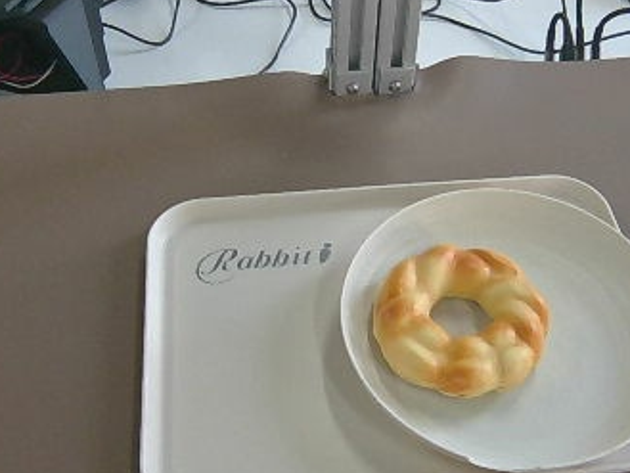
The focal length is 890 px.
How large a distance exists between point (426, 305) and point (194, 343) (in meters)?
0.14

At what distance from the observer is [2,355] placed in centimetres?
52.5

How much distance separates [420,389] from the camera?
0.50m

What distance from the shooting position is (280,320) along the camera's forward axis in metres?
0.54

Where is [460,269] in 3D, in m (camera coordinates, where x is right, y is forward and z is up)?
(0.088, 0.531, -0.020)

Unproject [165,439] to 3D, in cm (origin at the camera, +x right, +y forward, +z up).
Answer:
(-8.0, 48.7, -11.0)

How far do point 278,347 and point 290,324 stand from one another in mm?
17

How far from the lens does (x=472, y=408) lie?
0.49 meters

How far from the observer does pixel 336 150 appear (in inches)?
25.06

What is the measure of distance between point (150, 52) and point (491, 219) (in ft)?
1.45

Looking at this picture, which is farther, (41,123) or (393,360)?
(41,123)

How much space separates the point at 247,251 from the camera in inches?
22.62

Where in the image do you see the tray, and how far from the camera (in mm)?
(249, 391), 508 mm

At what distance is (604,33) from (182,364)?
565 mm

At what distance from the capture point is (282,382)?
51.2 cm

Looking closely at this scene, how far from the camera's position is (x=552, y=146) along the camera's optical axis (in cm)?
64.0

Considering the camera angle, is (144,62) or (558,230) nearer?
(558,230)

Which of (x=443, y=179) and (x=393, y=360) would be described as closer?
(x=393, y=360)
